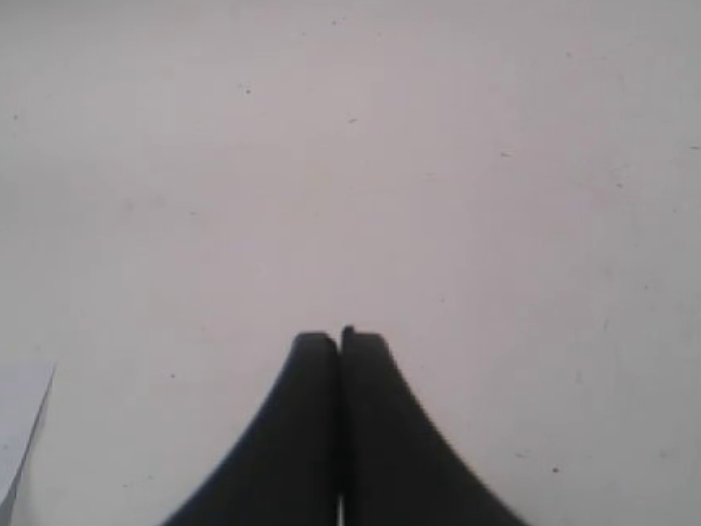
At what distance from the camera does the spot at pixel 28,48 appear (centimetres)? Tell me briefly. The spot at pixel 28,48 sits about 42.5 cm away.
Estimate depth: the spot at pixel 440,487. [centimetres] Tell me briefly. 8.0 cm.
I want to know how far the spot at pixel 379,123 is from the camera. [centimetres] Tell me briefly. It's 37.3 cm away.
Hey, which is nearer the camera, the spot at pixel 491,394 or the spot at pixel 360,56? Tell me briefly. That's the spot at pixel 491,394.
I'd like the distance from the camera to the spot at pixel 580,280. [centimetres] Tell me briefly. It's 30.7 cm away.
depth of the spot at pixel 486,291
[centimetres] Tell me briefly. I'd estimate 30.4 cm.
